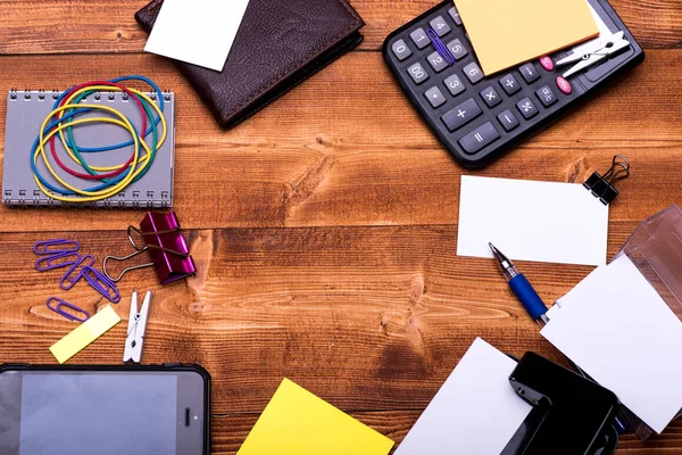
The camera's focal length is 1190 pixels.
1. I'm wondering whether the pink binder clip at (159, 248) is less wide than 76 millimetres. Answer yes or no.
Yes
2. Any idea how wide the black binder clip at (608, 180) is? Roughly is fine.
Approx. 18 millimetres
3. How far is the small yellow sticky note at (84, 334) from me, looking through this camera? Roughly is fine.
Approx. 697 millimetres
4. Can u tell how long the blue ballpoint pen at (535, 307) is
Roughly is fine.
Approx. 137 millimetres
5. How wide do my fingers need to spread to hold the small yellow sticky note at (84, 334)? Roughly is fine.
Approx. 12 millimetres
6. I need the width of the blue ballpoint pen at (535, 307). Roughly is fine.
Approx. 10 millimetres
